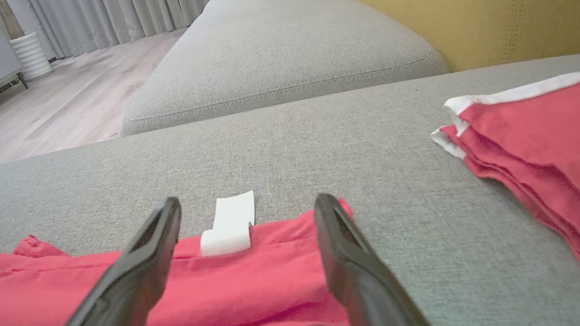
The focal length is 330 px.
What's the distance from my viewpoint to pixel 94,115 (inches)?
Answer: 64.1
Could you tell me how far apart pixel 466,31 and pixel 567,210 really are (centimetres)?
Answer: 46.3
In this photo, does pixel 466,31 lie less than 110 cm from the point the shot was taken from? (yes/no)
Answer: Yes.
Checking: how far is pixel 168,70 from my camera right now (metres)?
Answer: 0.654
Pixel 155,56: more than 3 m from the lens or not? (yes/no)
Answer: No.
